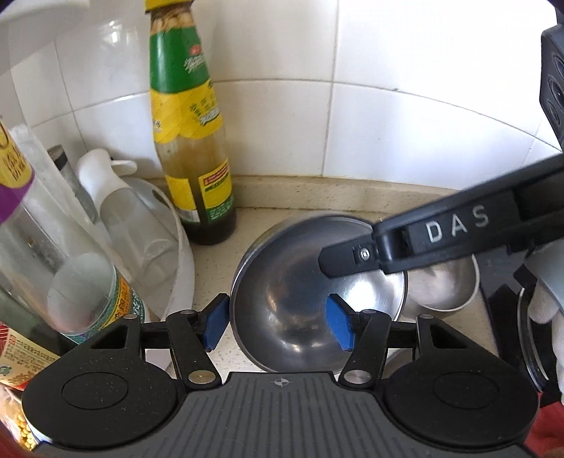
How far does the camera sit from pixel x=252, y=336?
140 millimetres
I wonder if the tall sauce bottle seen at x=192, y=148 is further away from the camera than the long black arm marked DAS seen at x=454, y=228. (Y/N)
Y
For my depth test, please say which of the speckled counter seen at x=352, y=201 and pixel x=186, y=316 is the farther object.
the speckled counter seen at x=352, y=201
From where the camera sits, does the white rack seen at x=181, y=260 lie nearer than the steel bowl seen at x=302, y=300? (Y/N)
N
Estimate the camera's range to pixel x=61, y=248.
91 millimetres
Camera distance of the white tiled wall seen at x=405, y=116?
250 millimetres
